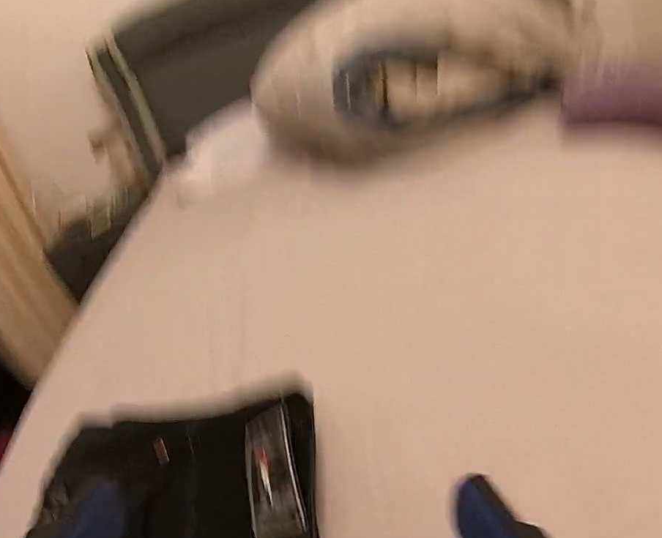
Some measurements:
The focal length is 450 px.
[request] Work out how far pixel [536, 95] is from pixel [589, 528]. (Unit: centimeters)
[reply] 106.1 centimeters
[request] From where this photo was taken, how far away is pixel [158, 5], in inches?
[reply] 63.0 inches
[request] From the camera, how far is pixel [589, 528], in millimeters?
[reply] 212 millimeters
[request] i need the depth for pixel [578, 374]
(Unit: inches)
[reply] 12.8 inches
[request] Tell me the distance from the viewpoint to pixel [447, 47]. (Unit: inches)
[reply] 34.5 inches
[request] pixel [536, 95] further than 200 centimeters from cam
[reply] no
